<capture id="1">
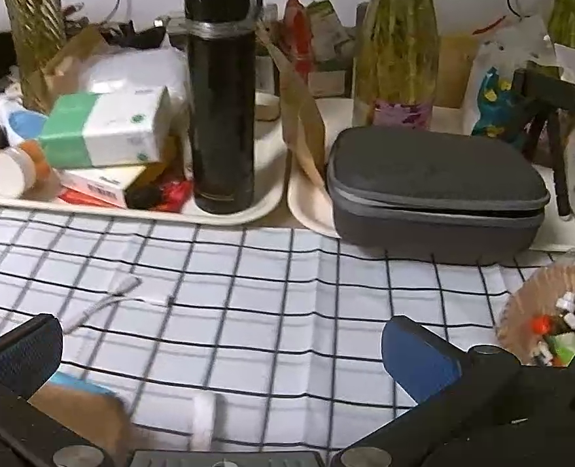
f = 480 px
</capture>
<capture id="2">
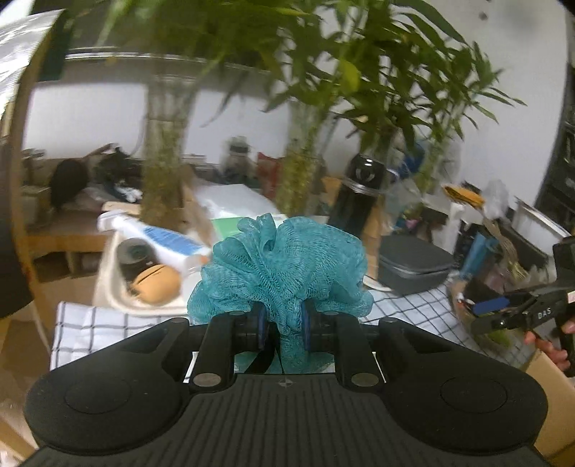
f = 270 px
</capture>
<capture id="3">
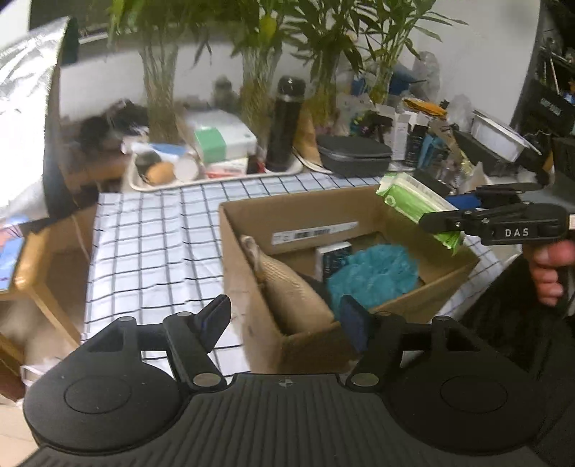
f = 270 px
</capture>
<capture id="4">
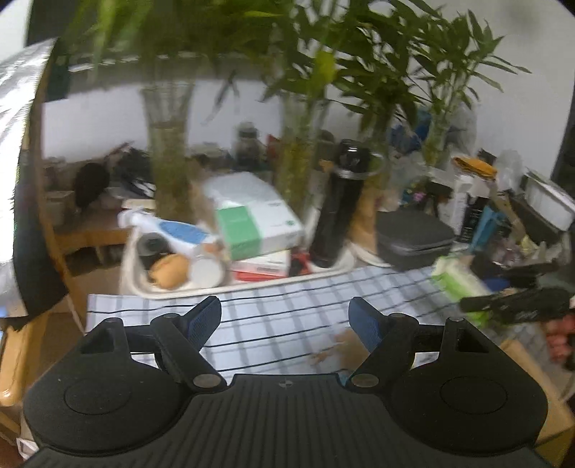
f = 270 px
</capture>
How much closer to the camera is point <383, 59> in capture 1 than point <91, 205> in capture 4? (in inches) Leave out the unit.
3.9
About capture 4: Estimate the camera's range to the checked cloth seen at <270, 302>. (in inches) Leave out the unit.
16.9
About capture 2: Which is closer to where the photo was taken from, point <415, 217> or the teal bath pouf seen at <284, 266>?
teal bath pouf seen at <284, 266>
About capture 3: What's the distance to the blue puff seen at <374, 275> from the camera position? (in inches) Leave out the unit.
12.2
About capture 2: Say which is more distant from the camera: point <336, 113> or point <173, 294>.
point <336, 113>
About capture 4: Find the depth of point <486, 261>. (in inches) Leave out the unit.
20.5
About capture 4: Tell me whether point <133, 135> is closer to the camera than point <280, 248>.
no
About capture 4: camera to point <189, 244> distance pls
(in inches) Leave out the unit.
17.5
